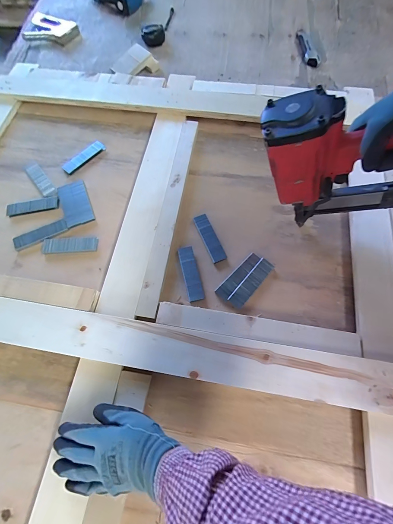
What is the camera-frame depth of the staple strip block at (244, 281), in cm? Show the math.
Edge pixels: (264, 258), (225, 303)
Real size across the line of sight ≈ 11.1 cm
Size in the image = √((264 - 225)² + (303 - 258)²) = 60 px
Focal length ≈ 240 px
Distance = focal length × real size / size in the image = 240 × 11.1 / 60 = 44.4 cm
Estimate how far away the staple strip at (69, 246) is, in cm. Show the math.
Edge pixels: (41, 246), (98, 243)
Real size across the line of sight ≈ 11.3 cm
Size in the image = √((98 - 41)² + (246 - 243)²) = 57 px
Distance = focal length × real size / size in the image = 240 × 11.3 / 57 = 47.6 cm
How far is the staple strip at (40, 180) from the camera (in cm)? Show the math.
Edge pixels: (29, 165), (51, 195)
Real size across the line of sight ≈ 8.5 cm
Size in the image = √((51 - 29)² + (195 - 165)²) = 37 px
Distance = focal length × real size / size in the image = 240 × 8.5 / 37 = 55.1 cm
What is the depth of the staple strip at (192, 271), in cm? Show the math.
Edge pixels: (184, 246), (197, 301)
Real size across the line of sight ≈ 10.6 cm
Size in the image = √((197 - 184)² + (301 - 246)²) = 57 px
Distance = focal length × real size / size in the image = 240 × 10.6 / 57 = 44.6 cm
